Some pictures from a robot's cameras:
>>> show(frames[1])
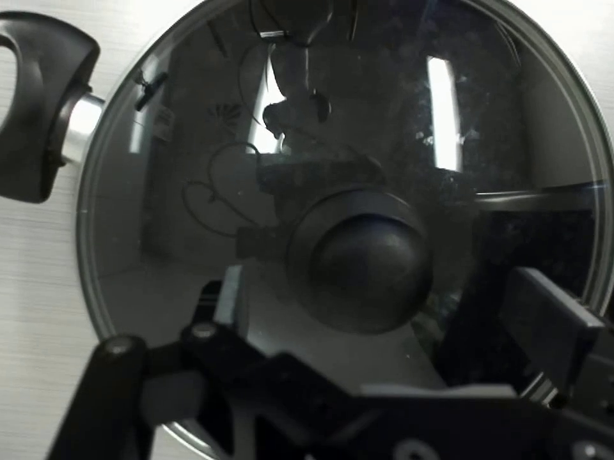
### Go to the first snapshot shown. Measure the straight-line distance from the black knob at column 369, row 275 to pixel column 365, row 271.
Somewhere around 0.2 centimetres.

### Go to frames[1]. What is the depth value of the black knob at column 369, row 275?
Maybe 16.0 centimetres.

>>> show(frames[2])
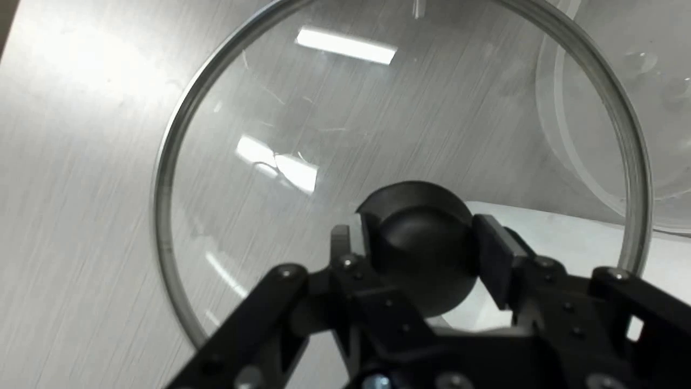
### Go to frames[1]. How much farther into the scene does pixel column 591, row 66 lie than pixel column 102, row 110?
I'd say 11.1 centimetres.

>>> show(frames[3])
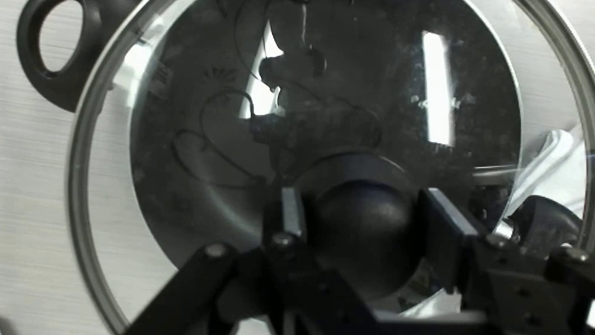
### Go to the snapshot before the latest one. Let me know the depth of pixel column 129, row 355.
Depth: 37.6 centimetres.

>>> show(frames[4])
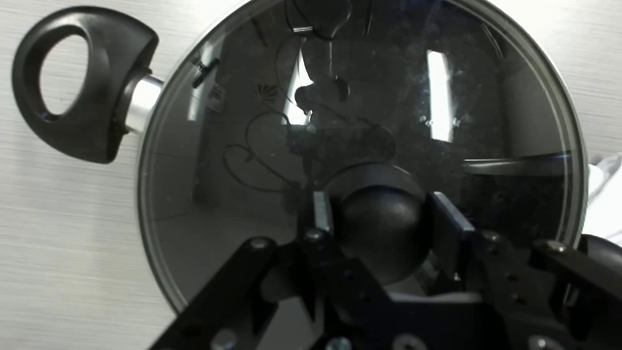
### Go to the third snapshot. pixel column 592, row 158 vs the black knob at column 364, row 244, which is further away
Pixel column 592, row 158 is the more distant one.

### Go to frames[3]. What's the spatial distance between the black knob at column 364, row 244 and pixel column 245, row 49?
I'd say 10.0 centimetres.

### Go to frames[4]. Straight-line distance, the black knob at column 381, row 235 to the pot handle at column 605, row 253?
Just about 15.2 centimetres.

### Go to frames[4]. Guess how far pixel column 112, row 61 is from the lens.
Around 18.5 centimetres.

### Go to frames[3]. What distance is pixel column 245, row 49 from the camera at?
I'd say 19.2 centimetres.

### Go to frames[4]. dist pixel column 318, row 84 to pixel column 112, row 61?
roughly 10.7 centimetres

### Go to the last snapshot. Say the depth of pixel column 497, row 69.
Pixel column 497, row 69 sits about 19.4 centimetres away.

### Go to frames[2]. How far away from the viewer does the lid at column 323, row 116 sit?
The depth is 33.7 centimetres.

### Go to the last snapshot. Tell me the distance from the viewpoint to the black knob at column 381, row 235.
It's 15.3 centimetres away.

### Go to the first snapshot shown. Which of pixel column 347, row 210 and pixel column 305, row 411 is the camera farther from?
Pixel column 347, row 210 is further.

